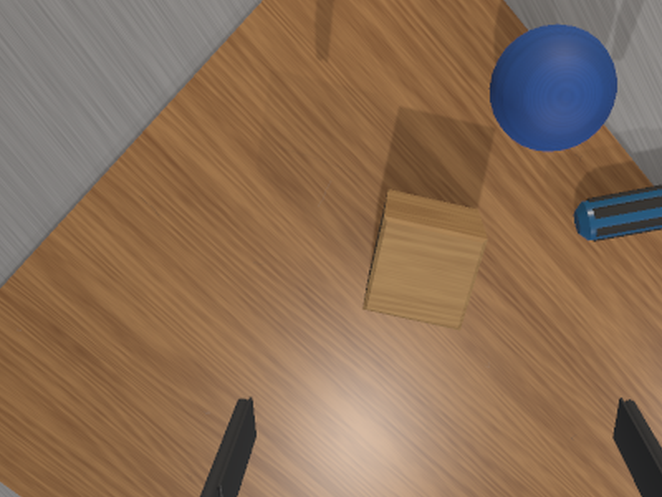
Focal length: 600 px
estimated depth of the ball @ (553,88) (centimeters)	17.0
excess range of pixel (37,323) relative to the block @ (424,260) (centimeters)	7.1
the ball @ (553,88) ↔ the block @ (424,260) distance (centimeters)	6.8
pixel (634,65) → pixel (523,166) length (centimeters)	5.1
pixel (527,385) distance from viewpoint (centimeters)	25.1
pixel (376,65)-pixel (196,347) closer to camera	pixel (376,65)
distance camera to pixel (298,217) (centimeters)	23.7
